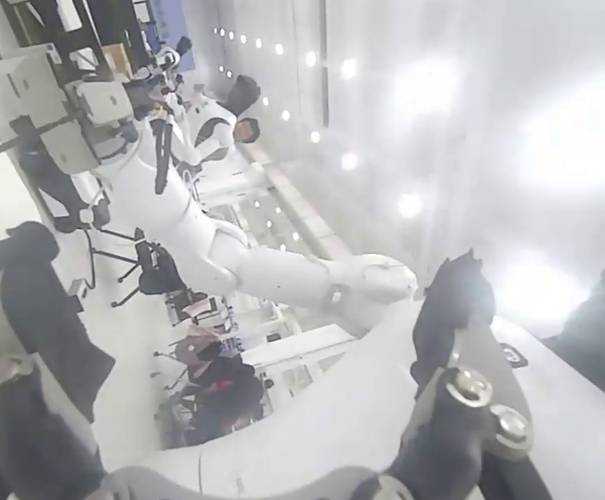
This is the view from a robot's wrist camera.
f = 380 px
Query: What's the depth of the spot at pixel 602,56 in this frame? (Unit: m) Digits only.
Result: 3.56
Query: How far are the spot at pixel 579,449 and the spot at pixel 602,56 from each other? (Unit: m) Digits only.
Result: 4.29
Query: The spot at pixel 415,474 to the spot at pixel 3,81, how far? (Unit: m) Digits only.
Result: 2.97
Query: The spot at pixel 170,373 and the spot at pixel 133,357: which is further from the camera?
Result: spot at pixel 170,373
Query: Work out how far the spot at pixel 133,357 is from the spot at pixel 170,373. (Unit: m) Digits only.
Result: 0.96
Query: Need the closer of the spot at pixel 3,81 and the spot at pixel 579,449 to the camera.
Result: spot at pixel 579,449
